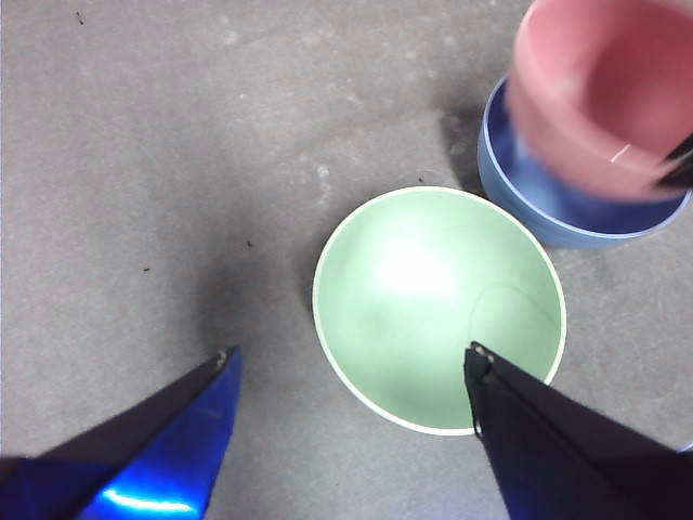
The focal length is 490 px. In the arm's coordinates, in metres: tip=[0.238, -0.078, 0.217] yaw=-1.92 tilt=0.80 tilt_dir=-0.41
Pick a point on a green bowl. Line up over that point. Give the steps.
Green bowl: at (439, 309)
Where the gripper would land: (334, 439)
Gap right in the image ~ 0.074 m
Gap up in the image ~ 0.088 m
Image right, in the arm's axes = (cos(yaw), sin(yaw)) = (cos(-1.92), sin(-1.92)) = (-0.342, -0.940)
Image up, in the arm's axes = (-sin(yaw), cos(yaw)) = (0.940, -0.342)
Move = gap right * image right + gap up * image up = 0.074 * (-0.342, -0.940) + 0.088 * (0.940, -0.342) = (0.057, -0.100) m
Target = tip + move = (0.238, -0.078) + (0.057, -0.100) = (0.295, -0.178) m
Length of the move = sqrt(0.057**2 + (-0.100)**2) = 0.115 m
Lined up before moving (within 0.02 m)? 0.115 >= 0.02, so no
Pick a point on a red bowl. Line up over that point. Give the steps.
Red bowl: at (596, 92)
Where the gripper would land: (334, 439)
Gap right in the image ~ 0.191 m
Gap up in the image ~ 0.240 m
Image right, in the arm's axes = (cos(yaw), sin(yaw)) = (cos(-1.92), sin(-1.92)) = (-0.342, -0.940)
Image up, in the arm's axes = (-sin(yaw), cos(yaw)) = (0.940, -0.342)
Move = gap right * image right + gap up * image up = 0.191 * (-0.342, -0.940) + 0.240 * (0.940, -0.342) = (0.160, -0.262) m
Target = tip + move = (0.238, -0.078) + (0.160, -0.262) = (0.398, -0.340) m
Length of the move = sqrt(0.160**2 + (-0.262)**2) = 0.307 m
Lined up before moving (within 0.02 m)? 0.307 >= 0.02, so no
